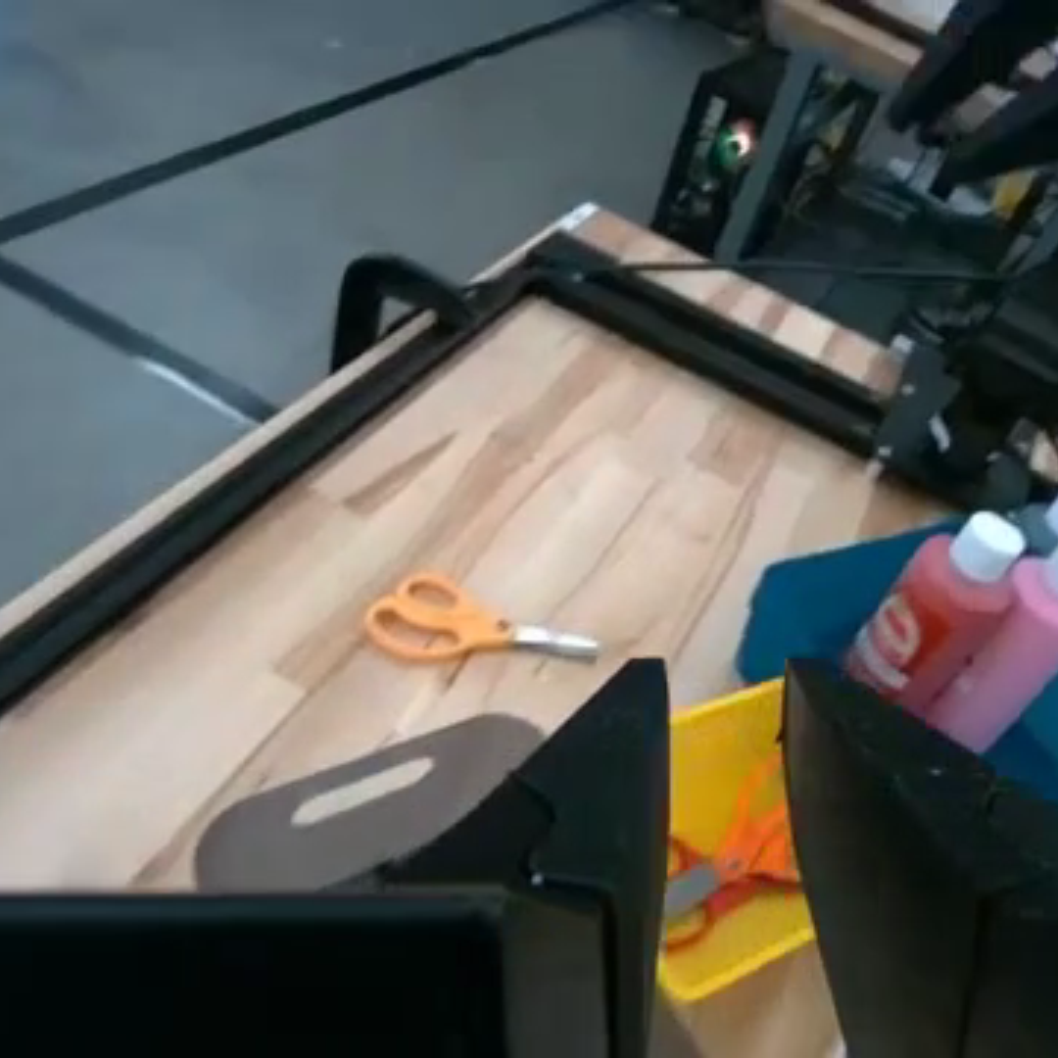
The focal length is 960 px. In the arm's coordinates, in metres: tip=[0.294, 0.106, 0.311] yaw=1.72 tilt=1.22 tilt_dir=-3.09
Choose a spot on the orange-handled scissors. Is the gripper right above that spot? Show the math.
Orange-handled scissors: pixel (424, 606)
Where the gripper would land: below the picture
Error right in the picture ≈ -0.055 m
Error up in the picture ≈ 0.295 m
Picture right, in the arm's axes = (cos(yaw), sin(yaw)) = (cos(1.72), sin(1.72)) = (-0.149, 0.989)
Picture up, in the arm's axes = (-sin(yaw), cos(yaw)) = (-0.989, -0.149)
Move = error right · picture right + error up · picture up = -0.055 · (-0.149, 0.989) + 0.295 · (-0.989, -0.149) = (-0.284, -0.098) m
Goal = tip + move = (0.294, 0.106) + (-0.284, -0.098) = (0.010, 0.008) m
Distance to move = √((-0.284)² + (-0.098)²) = 0.300 m
Lined up (within 0.02 m)? 0.300 ≥ 0.02, so no
